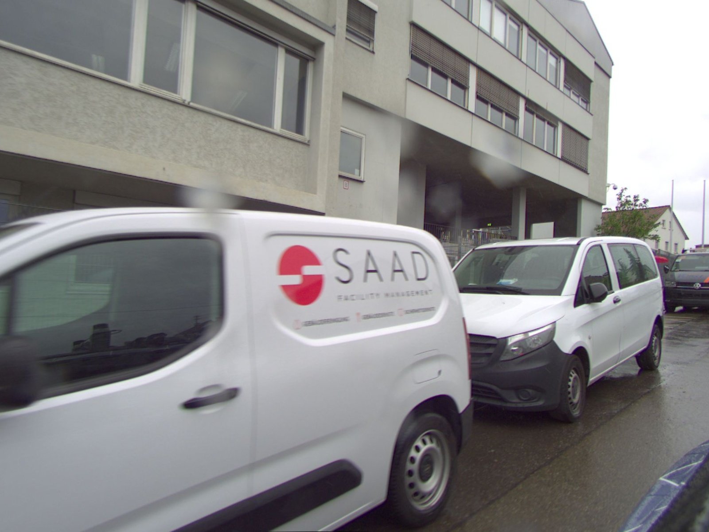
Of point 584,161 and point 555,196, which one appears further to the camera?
point 555,196

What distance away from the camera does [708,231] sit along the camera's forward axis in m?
42.0

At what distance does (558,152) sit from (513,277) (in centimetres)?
2110

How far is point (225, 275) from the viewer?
1.81m

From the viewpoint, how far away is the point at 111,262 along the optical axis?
1498 mm

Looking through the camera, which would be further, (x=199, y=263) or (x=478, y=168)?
(x=478, y=168)

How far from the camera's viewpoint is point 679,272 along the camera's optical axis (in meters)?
14.9

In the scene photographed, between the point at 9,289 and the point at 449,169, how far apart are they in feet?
73.1

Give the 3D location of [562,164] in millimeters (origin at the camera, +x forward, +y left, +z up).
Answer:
(23982, -10842, 5135)

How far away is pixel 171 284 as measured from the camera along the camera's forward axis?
1.69 m

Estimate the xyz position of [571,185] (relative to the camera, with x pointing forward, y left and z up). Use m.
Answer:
(24.81, -11.71, 4.20)

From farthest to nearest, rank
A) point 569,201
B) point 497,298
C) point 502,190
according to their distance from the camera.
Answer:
point 569,201 > point 502,190 > point 497,298

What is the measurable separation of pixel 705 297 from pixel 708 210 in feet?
116

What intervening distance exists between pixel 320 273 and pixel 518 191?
25182mm

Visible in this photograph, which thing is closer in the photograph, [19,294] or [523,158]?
[19,294]

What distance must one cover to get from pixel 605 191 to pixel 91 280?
31.6 metres

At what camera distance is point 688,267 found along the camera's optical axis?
1508 cm

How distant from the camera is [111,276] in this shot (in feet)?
4.97

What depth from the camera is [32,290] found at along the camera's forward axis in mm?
1311

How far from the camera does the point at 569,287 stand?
15.7ft

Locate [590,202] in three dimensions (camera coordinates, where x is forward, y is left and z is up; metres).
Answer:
(27.41, -14.02, 3.65)

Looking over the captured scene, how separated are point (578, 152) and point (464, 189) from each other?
20.5 ft

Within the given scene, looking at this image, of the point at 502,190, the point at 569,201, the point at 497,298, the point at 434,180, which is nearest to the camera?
the point at 497,298
